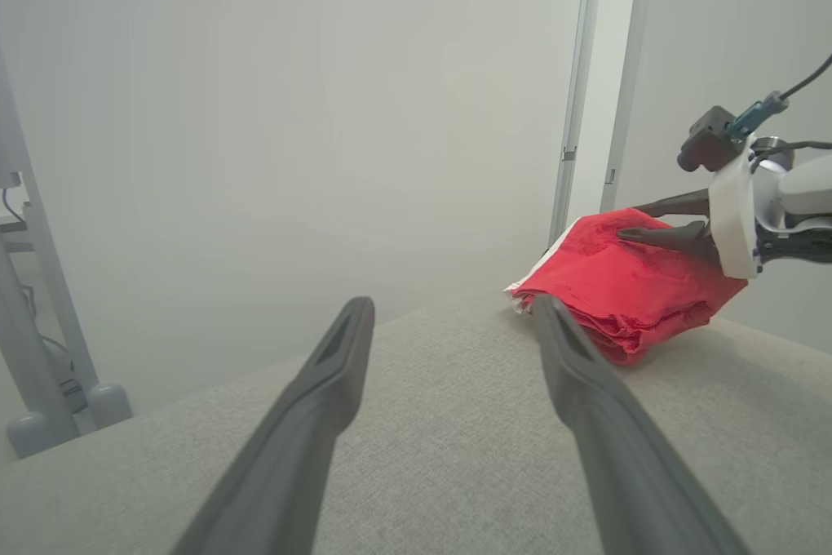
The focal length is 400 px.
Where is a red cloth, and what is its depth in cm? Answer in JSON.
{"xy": [643, 292], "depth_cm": 34.2}
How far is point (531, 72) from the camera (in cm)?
85.9
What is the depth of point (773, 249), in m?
0.285
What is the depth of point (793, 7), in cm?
62.1
